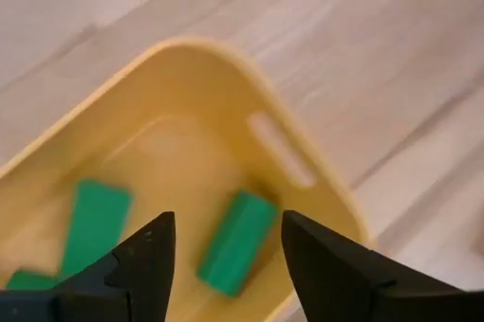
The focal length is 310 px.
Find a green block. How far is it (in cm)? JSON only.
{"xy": [237, 241], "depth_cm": 18.5}
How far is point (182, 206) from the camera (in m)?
0.203
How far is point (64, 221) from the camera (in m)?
0.181
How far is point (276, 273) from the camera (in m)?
0.182
